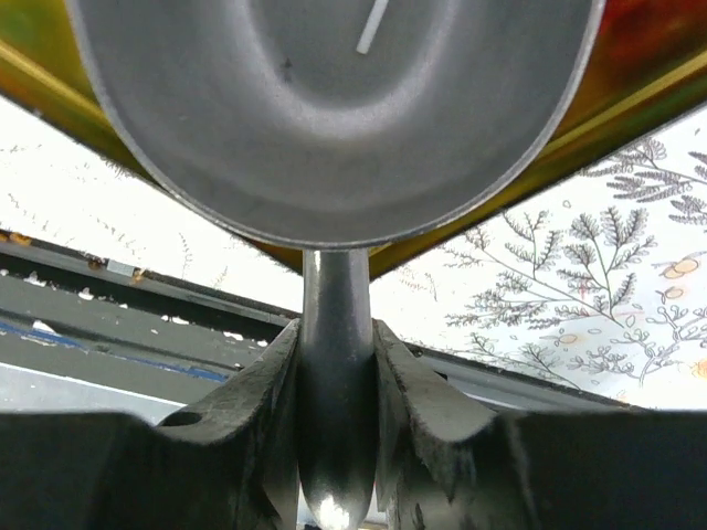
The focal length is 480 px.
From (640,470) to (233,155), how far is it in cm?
9.3

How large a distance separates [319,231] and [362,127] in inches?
1.36

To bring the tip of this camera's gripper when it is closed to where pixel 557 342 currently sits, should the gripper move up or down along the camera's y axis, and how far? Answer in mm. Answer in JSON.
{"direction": "down", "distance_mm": 22}

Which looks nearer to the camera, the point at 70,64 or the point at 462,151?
the point at 462,151

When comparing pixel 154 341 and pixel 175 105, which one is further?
pixel 154 341

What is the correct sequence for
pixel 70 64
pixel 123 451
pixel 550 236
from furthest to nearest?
pixel 550 236, pixel 70 64, pixel 123 451

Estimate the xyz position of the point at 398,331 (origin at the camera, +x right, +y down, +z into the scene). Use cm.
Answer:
(2.4, 3.7, 26.3)

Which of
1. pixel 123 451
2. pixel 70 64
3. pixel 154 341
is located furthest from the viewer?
pixel 154 341

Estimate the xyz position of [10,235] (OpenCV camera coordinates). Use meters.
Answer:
(-0.177, -0.015, 0.240)

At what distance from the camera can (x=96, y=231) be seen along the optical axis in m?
0.213

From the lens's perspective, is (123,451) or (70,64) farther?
(70,64)

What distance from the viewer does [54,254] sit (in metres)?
0.247

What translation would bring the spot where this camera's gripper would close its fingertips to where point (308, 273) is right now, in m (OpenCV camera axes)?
(-0.005, -0.018, -0.038)

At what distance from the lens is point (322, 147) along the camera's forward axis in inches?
4.55

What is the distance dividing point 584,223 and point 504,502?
0.176 metres

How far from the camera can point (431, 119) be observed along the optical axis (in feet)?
0.365

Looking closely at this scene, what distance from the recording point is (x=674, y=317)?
235mm

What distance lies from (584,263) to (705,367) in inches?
5.10

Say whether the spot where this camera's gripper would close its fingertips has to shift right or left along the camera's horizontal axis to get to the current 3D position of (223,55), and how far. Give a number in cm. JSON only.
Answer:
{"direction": "left", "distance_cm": 2.5}

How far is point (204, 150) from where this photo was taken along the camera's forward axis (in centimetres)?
9.8

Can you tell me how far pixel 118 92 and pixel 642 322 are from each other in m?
0.251

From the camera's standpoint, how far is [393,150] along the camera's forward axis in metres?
0.113

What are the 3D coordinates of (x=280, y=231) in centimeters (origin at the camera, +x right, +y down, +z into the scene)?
(-1.5, -0.7, 9.5)

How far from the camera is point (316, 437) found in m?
0.107

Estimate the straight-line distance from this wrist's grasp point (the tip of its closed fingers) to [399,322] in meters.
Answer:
0.111

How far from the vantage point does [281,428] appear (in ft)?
0.297

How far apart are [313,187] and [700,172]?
0.143 m
